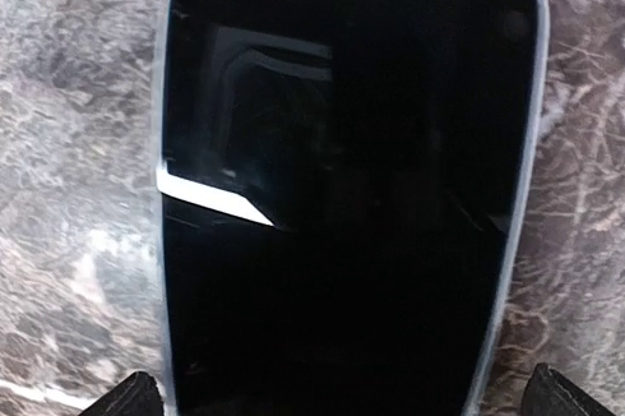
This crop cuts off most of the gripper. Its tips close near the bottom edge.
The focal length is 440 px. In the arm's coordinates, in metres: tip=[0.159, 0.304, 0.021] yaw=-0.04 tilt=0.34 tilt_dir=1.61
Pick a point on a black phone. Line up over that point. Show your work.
Black phone: pixel (342, 206)
Going straight down, the gripper lands at: (345, 383)
Error right in the image ≈ 0.000 m
Error up in the image ≈ 0.046 m
Image right, in the arm's axes = (cos(yaw), sin(yaw)) = (cos(-0.04), sin(-0.04)) = (0.999, -0.040)
Image up, in the arm's axes = (-sin(yaw), cos(yaw)) = (0.040, 0.999)
Move = error right × image right + error up × image up = 0.000 × (0.999, -0.040) + 0.046 × (0.040, 0.999) = (0.002, 0.046) m
New position = tip + move = (0.159, 0.304) + (0.002, 0.046) = (0.161, 0.350) m
Length of the move = √(0.002² + 0.046²) = 0.046 m
Lined up already (within 0.02 m)? 0.046 ≥ 0.02, so no
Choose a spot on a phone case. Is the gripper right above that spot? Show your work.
Phone case: pixel (527, 129)
Going straight down, the gripper lands at: (345, 383)
Error right in the image ≈ 0.041 m
Error up in the image ≈ 0.064 m
Image right, in the arm's axes = (cos(yaw), sin(yaw)) = (cos(-0.04), sin(-0.04)) = (0.999, -0.040)
Image up, in the arm's axes = (-sin(yaw), cos(yaw)) = (0.040, 0.999)
Move = error right × image right + error up × image up = 0.041 × (0.999, -0.040) + 0.064 × (0.040, 0.999) = (0.044, 0.062) m
New position = tip + move = (0.159, 0.304) + (0.044, 0.062) = (0.203, 0.366) m
Length of the move = √(0.044² + 0.062²) = 0.076 m
Lined up (within 0.02 m)? 0.076 ≥ 0.02, so no
